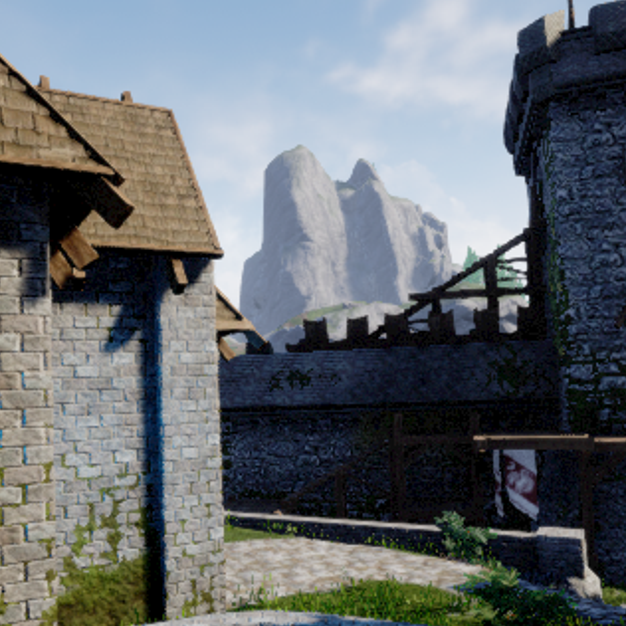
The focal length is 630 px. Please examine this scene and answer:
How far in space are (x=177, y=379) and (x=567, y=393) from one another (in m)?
21.7

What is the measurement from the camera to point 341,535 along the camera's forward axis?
17.5 metres

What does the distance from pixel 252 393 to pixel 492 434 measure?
1120 cm

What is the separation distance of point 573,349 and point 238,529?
54.6ft

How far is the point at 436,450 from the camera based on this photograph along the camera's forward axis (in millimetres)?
30006

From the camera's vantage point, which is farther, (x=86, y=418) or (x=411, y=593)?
(x=411, y=593)

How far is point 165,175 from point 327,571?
27.4ft

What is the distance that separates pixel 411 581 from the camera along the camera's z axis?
39.3ft

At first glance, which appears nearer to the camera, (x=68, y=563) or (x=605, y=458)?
(x=68, y=563)

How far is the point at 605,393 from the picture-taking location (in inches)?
1056

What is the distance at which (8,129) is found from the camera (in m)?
6.06

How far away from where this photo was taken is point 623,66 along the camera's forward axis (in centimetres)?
2766

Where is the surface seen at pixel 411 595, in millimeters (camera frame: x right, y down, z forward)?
(1696, 5075, 11230)

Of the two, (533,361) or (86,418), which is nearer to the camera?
(86,418)

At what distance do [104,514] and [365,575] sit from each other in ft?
19.0

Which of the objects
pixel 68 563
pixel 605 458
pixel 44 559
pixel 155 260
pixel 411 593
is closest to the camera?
pixel 44 559

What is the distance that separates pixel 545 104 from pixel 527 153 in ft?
20.5

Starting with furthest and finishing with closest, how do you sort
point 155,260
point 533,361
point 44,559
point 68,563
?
point 533,361, point 155,260, point 68,563, point 44,559

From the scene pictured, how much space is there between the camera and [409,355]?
30.2 m

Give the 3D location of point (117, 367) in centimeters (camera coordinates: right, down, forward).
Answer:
(-305, 86, 947)

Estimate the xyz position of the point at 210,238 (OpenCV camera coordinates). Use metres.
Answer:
(-1.70, -1.16, 10.20)

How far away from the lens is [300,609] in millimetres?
9726

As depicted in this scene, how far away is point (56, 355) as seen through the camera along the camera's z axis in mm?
8990
